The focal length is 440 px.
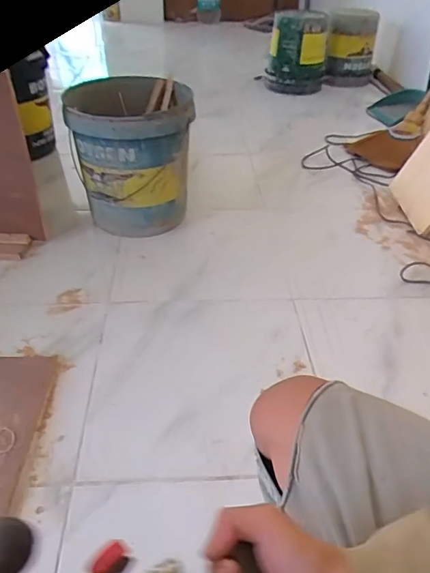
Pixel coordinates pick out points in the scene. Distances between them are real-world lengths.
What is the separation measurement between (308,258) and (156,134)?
47.2 centimetres

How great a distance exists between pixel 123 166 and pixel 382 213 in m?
0.713

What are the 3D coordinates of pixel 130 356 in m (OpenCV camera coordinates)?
(-0.160, 0.133, 0.846)

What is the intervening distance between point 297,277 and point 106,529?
655 mm

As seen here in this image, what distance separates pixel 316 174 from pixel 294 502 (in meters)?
1.152

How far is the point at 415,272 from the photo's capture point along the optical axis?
3.408ft

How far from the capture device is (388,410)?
45.5cm

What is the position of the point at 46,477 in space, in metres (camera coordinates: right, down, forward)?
(-0.251, 0.284, 0.661)

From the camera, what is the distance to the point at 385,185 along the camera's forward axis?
1371 millimetres

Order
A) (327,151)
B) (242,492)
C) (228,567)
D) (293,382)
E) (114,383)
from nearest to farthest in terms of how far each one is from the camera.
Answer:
(228,567)
(293,382)
(242,492)
(114,383)
(327,151)

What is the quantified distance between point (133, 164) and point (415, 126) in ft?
3.364

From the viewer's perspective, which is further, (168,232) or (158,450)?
(168,232)

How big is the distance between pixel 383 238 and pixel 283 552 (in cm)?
98.9

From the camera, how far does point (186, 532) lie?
0.619m

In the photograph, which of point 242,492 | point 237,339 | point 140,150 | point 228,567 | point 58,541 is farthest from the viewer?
point 140,150

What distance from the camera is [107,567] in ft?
0.930

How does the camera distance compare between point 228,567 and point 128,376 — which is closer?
point 228,567

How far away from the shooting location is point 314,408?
0.452 metres

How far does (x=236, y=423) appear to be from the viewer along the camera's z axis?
736 millimetres

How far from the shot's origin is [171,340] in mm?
881

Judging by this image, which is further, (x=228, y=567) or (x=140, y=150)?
(x=140, y=150)

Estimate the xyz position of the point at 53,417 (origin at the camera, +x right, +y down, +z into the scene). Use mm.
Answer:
(-268, 217, 738)

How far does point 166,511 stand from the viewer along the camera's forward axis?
632mm
